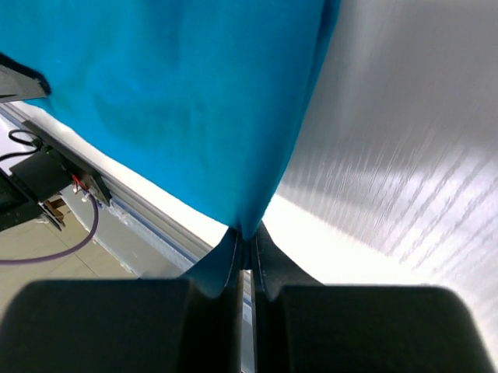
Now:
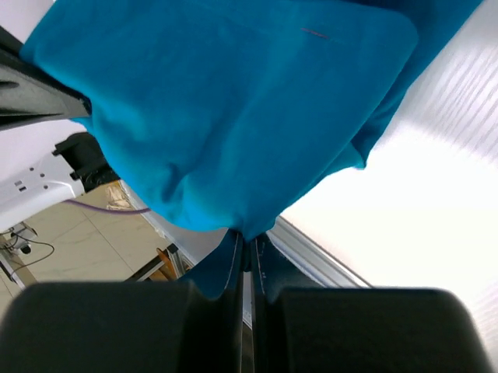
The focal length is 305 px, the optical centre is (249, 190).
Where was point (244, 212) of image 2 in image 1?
moved
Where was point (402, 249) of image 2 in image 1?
hidden
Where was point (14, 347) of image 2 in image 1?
on the gripper
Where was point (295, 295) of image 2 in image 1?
on the gripper
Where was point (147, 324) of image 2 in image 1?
on the gripper
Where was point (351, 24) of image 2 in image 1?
out of view
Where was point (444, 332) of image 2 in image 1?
on the gripper
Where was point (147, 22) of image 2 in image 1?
out of view
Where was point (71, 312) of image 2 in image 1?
on the gripper
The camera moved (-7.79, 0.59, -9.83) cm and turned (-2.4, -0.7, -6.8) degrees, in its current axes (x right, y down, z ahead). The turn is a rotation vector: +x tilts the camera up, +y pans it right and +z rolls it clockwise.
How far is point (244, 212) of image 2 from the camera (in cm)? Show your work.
Same point in image 1: it moved, so can't triangulate
Depth by eye ≈ 13.1 cm
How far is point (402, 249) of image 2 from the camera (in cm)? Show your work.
Same point in image 1: hidden, so can't triangulate
Depth by eye ≈ 27.5 cm
